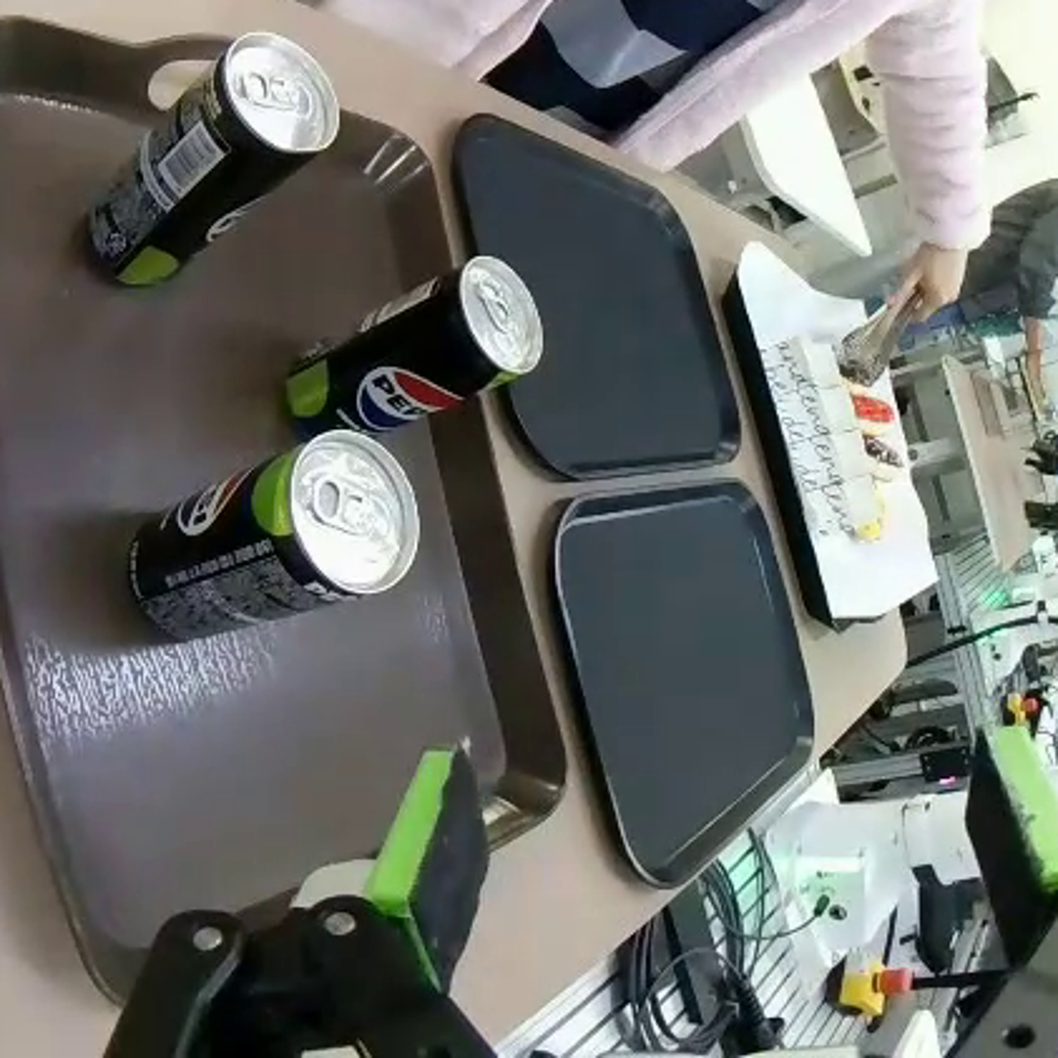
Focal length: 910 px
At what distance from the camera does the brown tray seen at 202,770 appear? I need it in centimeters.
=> About 31.2 cm.
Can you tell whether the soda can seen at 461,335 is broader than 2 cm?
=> Yes.
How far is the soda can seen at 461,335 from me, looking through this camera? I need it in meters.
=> About 0.343 m.
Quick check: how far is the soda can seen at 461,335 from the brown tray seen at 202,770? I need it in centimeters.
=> About 20.0 cm.
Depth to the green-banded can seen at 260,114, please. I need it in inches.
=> About 10.6 in.
